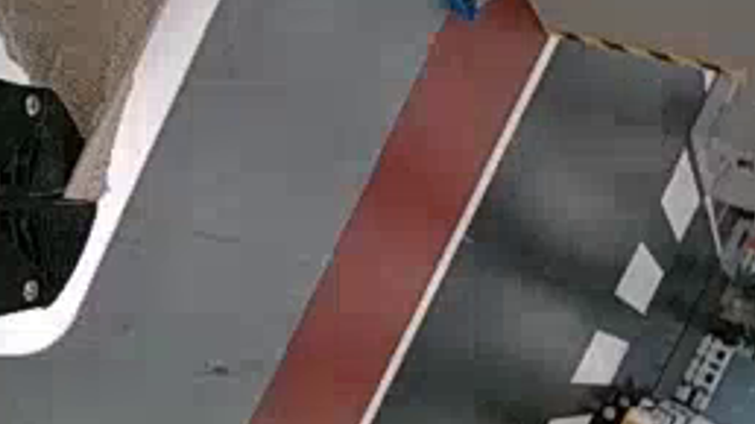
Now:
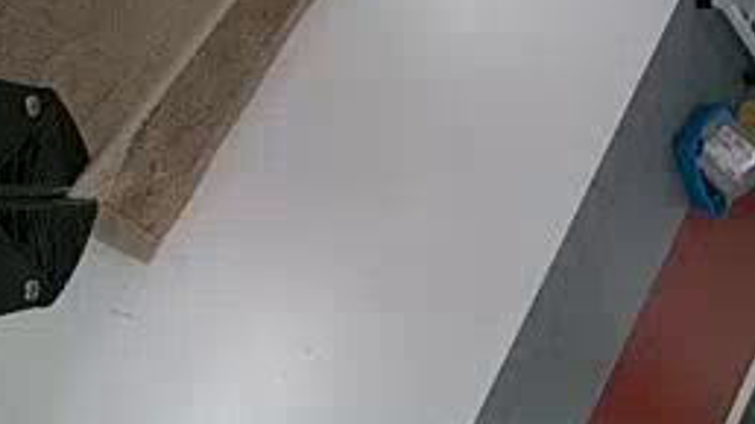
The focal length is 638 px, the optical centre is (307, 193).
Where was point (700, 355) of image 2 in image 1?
[452, 143]
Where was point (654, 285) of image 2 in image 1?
[413, 83]
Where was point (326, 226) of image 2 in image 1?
out of view
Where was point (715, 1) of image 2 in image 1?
out of view
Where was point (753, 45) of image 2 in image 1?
out of view
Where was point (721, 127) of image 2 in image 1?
out of view
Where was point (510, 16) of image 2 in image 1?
out of view
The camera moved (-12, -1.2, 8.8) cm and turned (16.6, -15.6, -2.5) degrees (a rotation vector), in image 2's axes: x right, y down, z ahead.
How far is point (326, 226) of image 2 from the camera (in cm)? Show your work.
In image 1: out of view, so can't triangulate
Estimated depth: about 35.8 cm
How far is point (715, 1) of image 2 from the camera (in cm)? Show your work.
In image 1: out of view, so can't triangulate
Estimated depth: about 181.8 cm
